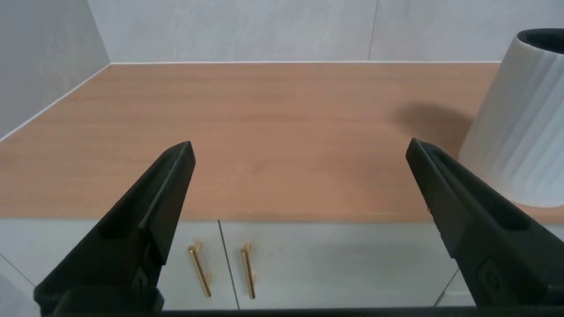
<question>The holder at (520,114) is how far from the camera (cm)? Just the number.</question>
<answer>35.2</answer>
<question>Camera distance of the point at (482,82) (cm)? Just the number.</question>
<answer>73.3</answer>
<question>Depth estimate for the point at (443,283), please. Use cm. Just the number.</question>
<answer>54.9</answer>
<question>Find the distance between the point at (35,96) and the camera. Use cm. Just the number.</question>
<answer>62.7</answer>
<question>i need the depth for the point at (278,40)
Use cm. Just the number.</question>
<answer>81.7</answer>
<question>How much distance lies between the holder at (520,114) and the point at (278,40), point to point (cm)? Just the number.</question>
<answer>62.5</answer>
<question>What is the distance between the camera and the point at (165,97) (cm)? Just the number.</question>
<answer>68.2</answer>
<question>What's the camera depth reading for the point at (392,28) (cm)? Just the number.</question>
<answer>79.8</answer>
